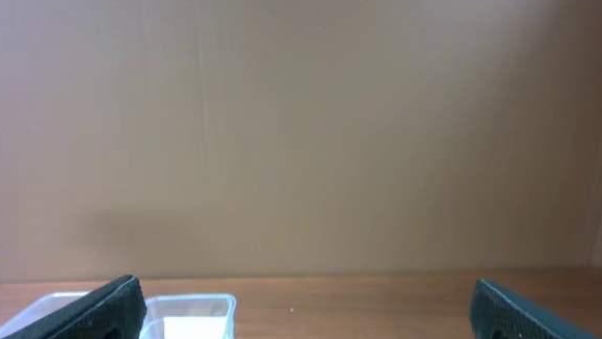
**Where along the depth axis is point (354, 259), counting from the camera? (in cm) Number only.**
66.9

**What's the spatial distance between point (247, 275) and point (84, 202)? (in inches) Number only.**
13.9

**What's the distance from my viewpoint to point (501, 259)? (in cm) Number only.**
65.2

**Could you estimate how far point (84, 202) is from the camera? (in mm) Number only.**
667

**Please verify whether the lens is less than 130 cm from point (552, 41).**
Yes

